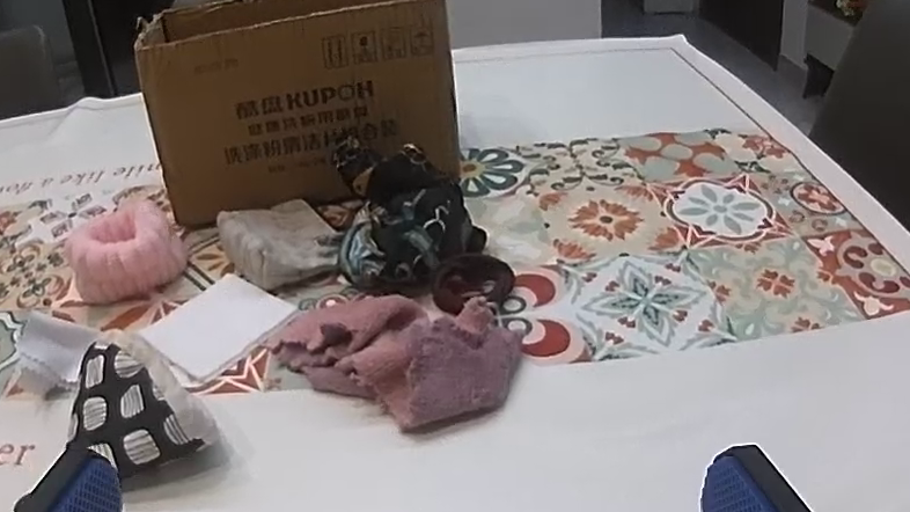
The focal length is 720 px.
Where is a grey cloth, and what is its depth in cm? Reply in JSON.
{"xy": [286, 243], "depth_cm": 49.0}
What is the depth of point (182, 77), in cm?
48.6
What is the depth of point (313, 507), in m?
0.32
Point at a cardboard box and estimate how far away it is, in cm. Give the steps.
Pixel: (255, 86)
Endpoints: (150, 124), (451, 66)
Apparent size = √((451 - 150)² + (124 - 66)²) = 307 px
Physical size ≈ 22.8 cm
Depth = focal length × physical size / apparent size = 720 × 22.8 / 307 = 53.5 cm
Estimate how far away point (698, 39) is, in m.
3.19
